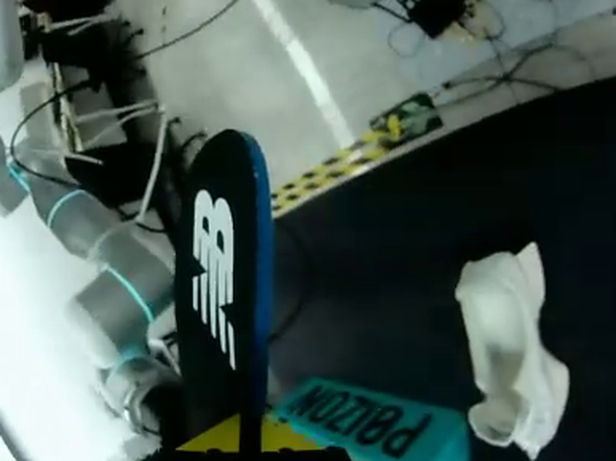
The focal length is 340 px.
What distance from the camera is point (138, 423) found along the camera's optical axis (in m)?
0.29

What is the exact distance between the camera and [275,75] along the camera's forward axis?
157.5cm

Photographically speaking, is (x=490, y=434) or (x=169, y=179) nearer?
(x=490, y=434)

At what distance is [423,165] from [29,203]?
3195 millimetres

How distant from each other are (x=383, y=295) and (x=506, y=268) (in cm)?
25.4

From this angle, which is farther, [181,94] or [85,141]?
[85,141]

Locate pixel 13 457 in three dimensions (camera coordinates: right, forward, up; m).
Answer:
(-2.509, 1.546, -1.865)

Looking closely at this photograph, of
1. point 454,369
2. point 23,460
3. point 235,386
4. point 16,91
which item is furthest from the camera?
point 16,91

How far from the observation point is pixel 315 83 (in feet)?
4.68

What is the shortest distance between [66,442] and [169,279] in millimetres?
2968

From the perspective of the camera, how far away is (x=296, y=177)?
5.693 ft

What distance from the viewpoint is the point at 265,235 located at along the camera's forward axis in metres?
0.11

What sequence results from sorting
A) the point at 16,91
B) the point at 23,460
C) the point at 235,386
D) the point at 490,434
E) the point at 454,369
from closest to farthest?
the point at 235,386, the point at 490,434, the point at 454,369, the point at 23,460, the point at 16,91

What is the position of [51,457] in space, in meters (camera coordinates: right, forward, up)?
(-2.195, 1.783, -1.906)

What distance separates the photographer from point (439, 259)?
0.43 metres

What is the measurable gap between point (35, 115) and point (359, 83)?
3.16 metres

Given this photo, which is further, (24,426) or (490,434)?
(24,426)

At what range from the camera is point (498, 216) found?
1.150 feet

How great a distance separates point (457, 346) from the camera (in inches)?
17.32

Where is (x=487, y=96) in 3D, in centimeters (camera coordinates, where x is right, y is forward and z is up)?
(57.2, 89.8, 44.0)

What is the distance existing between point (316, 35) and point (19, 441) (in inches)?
142.73

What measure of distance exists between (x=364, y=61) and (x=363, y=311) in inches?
40.56

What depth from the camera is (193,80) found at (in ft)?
6.81
